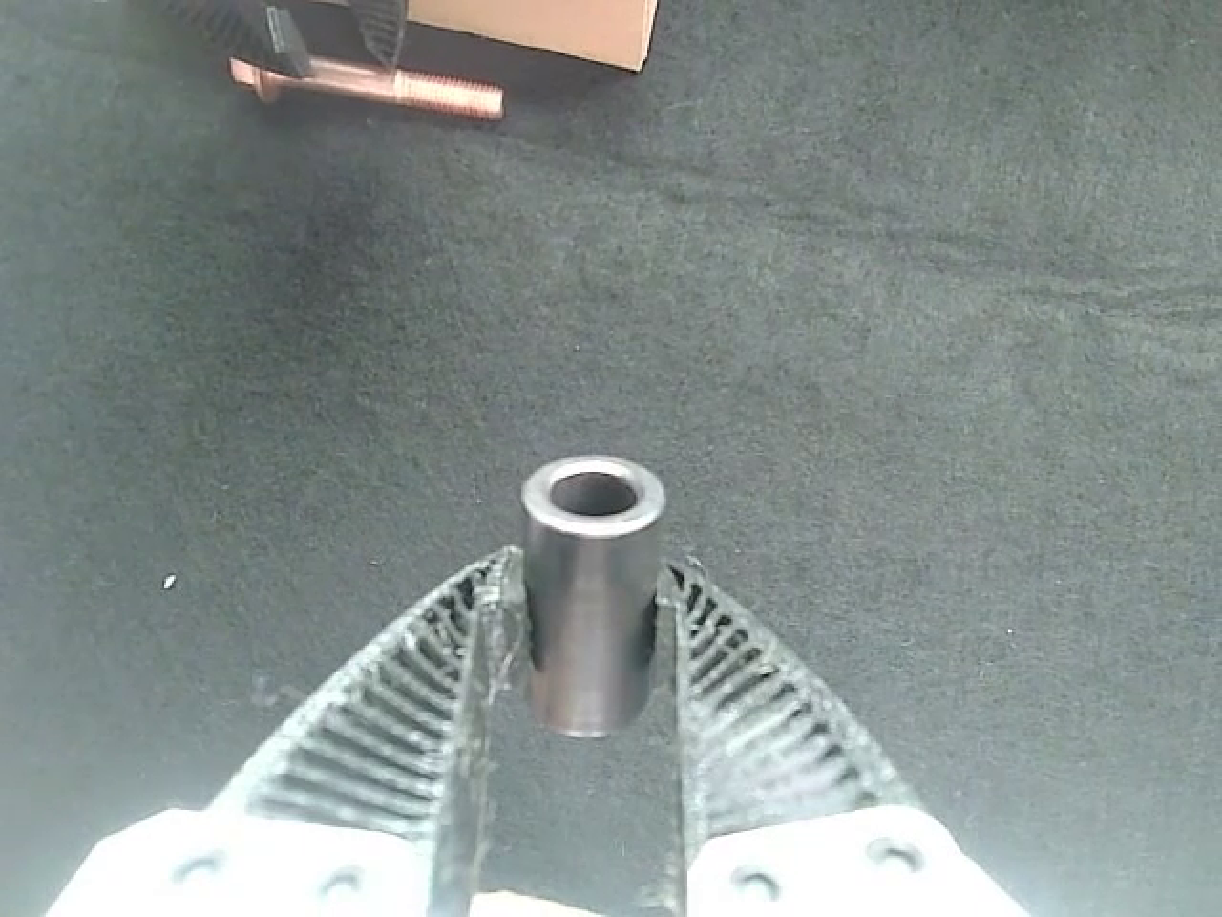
How broad is the upright grey sleeve located at (x=594, y=583)?
A) 1.8 centimeters
B) 3.0 centimeters
A

The upright grey sleeve located at (x=594, y=583) length?
A) 1.9 centimeters
B) 4.1 centimeters
C) 0.4 centimeters
D) 0.9 centimeters
B

I'd like to know which is nearer the camera: the upright grey sleeve located at (x=594, y=583) or the bolt located at (x=365, y=90).
A) the upright grey sleeve
B) the bolt
A

